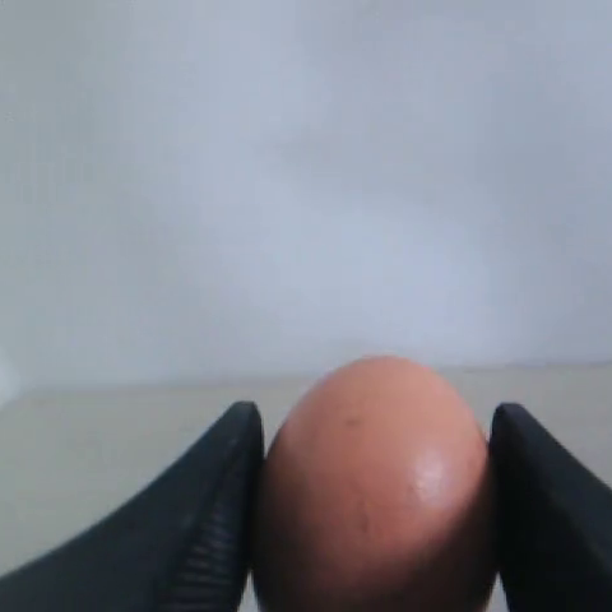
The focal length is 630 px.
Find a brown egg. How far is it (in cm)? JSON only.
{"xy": [375, 513], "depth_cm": 8.6}
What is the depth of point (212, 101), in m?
0.46
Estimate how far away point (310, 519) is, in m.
0.09
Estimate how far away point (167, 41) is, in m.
0.44
